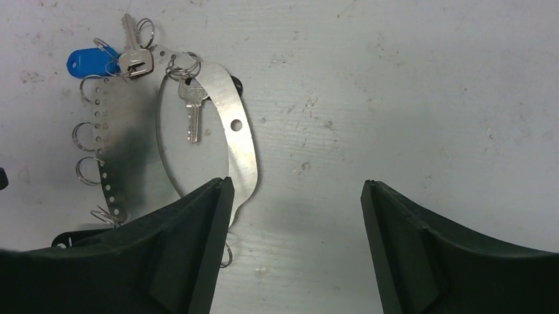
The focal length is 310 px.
Does the silver key at column 136, row 64 lie left or right of the jaws?
left
Is the blue tag positioned less than 300 millimeters from the arm's fingertips? Write 1 for yes and 0 for no.
1
How far away along the pointing direction is the silver key at column 136, row 64 from the gripper fingertips?
123 millimeters
